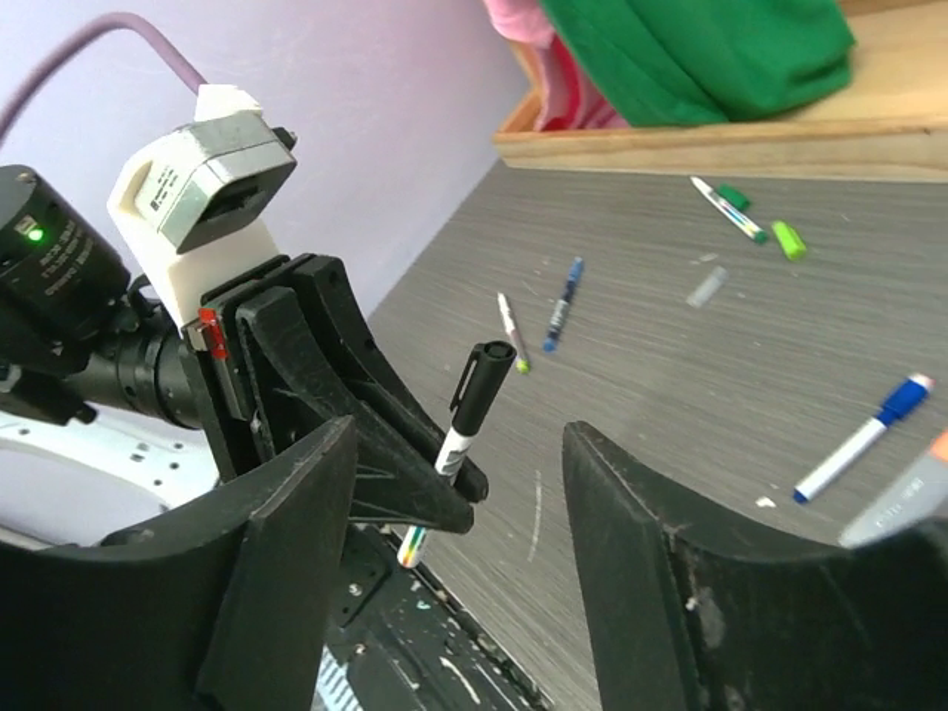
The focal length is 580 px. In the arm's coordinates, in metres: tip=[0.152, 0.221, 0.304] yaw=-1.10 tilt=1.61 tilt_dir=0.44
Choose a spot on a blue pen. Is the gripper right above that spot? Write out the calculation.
Blue pen: pixel (913, 391)
Going straight down, the gripper lands at: (756, 686)
Gap right in the picture ≈ 0.145 m
Gap up in the picture ≈ 0.141 m
Picture right, in the arm's axes = (cos(yaw), sin(yaw)) = (cos(-1.10), sin(-1.10)) = (0.454, -0.891)
Picture up, in the arm's axes = (-sin(yaw), cos(yaw)) = (0.891, 0.454)
Move = gap right × picture right + gap up × picture up = 0.145 × (0.454, -0.891) + 0.141 × (0.891, 0.454) = (0.191, -0.065) m
Goal = tip + move = (0.152, 0.221) + (0.191, -0.065) = (0.343, 0.156) m
Distance to move = √(0.191² + (-0.065)²) = 0.202 m
Lined up (within 0.02 m)? 0.202 ≥ 0.02, so no
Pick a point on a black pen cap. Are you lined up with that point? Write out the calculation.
Black pen cap: pixel (492, 359)
Going straight down, the gripper lands at: (756, 686)
Gap right in the picture ≈ -0.003 m
Gap up in the picture ≈ 0.047 m
Picture right, in the arm's axes = (cos(yaw), sin(yaw)) = (cos(-1.10), sin(-1.10)) = (0.454, -0.891)
Picture up, in the arm's axes = (-sin(yaw), cos(yaw)) = (0.891, 0.454)
Move = gap right × picture right + gap up × picture up = -0.003 × (0.454, -0.891) + 0.047 × (0.891, 0.454) = (0.041, 0.024) m
Goal = tip + move = (0.152, 0.221) + (0.041, 0.024) = (0.193, 0.245) m
Distance to move = √(0.041² + 0.024²) = 0.048 m
Lined up (within 0.02 m)? 0.048 ≥ 0.02, so no
